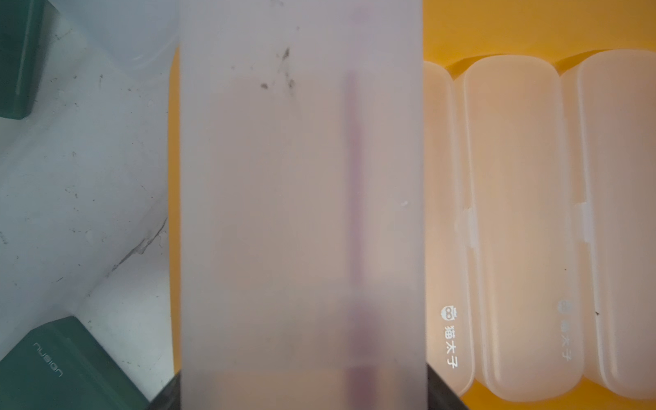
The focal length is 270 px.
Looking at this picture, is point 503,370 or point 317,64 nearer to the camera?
point 317,64

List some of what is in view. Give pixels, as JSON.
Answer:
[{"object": "frosted case", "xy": [301, 209]}]

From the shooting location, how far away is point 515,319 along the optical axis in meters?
0.188

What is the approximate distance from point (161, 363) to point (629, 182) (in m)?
0.345

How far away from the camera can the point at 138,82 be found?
0.204 metres

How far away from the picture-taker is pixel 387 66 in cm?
7.9

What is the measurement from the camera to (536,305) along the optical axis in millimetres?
191

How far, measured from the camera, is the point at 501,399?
0.192 metres

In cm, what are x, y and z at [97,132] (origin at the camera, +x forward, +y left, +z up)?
(19.9, 17.5, 5.1)

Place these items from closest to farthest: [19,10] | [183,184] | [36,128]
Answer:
[183,184] → [19,10] → [36,128]

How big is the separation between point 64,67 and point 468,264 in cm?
32.3

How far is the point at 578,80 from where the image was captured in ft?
0.663

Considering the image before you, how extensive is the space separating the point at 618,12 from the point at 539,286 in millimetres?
159

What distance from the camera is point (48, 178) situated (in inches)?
7.64

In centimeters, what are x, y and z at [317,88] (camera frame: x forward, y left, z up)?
(7.6, 0.3, 2.9)

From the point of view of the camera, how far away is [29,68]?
7.33 inches

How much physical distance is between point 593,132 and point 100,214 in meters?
0.352

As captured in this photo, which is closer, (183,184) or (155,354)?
(183,184)
